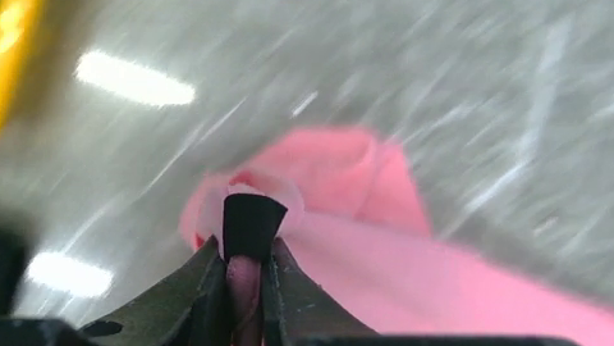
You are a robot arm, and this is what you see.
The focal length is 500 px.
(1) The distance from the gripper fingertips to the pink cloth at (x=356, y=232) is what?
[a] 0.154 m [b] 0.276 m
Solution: [a]
